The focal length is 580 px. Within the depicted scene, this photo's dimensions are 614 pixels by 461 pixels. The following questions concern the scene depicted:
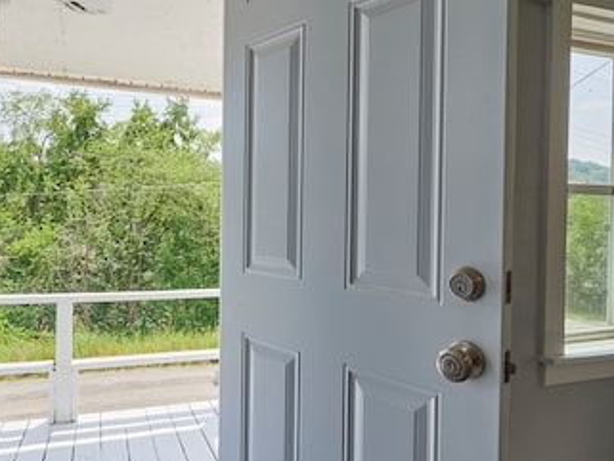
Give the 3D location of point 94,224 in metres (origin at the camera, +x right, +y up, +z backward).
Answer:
(-2.29, 0.06, -5.98)

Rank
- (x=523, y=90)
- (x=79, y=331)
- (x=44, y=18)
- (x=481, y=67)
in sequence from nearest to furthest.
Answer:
(x=481, y=67)
(x=523, y=90)
(x=44, y=18)
(x=79, y=331)

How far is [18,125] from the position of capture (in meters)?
5.67

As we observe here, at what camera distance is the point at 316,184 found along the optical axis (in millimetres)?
1376

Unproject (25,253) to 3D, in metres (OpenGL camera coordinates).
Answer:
(-2.90, -0.24, -5.66)

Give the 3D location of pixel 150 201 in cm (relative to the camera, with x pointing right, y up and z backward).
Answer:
(-176, 32, -625)

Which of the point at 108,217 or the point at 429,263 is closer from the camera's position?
the point at 429,263

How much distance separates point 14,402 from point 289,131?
3.63m

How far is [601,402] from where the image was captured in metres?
2.49

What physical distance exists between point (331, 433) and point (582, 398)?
151 cm

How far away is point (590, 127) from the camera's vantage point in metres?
2.60

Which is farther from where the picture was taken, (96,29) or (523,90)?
(96,29)

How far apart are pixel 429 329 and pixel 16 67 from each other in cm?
382

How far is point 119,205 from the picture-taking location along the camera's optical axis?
6113 millimetres

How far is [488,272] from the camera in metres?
1.04

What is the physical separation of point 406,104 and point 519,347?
4.68 feet

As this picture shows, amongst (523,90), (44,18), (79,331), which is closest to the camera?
(523,90)

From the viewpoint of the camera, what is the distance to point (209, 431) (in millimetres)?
3223

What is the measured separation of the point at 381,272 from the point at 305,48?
58cm

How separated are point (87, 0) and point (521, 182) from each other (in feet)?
7.42

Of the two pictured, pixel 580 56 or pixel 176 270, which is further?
pixel 176 270

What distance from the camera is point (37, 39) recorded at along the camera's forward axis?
3.44 metres

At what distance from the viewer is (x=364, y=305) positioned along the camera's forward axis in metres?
1.27
